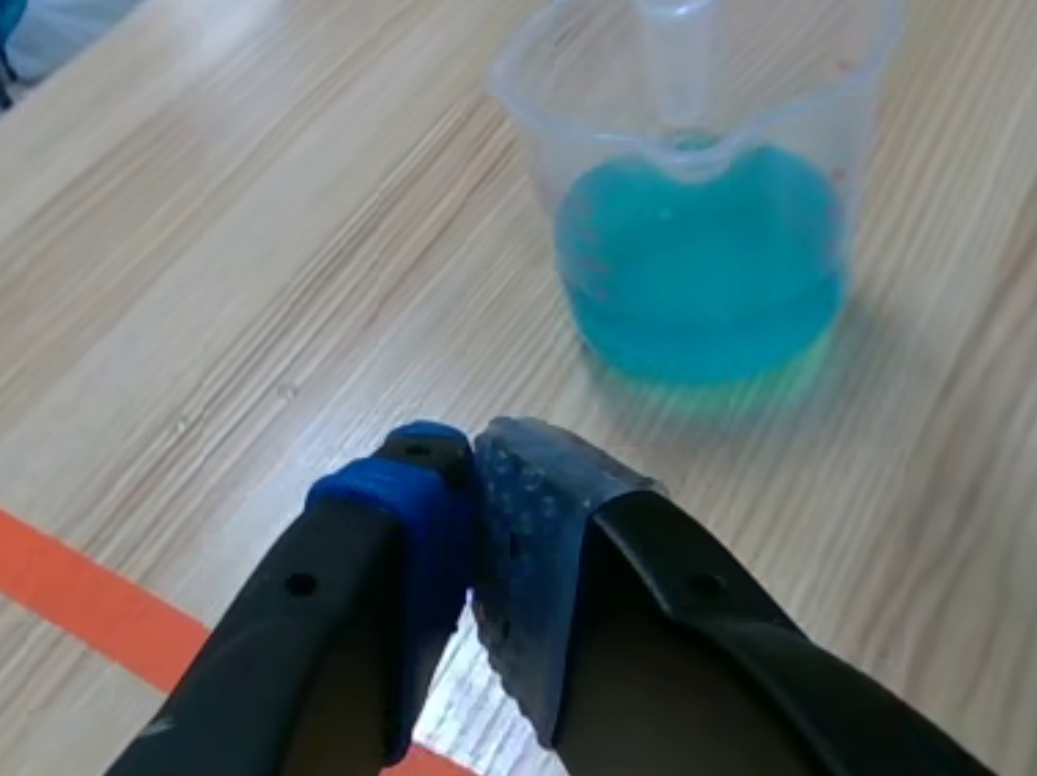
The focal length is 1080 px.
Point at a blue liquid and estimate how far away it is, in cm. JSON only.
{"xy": [711, 281], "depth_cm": 26.3}
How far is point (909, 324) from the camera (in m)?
0.298
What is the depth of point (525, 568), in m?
0.113
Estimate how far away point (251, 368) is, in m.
0.340
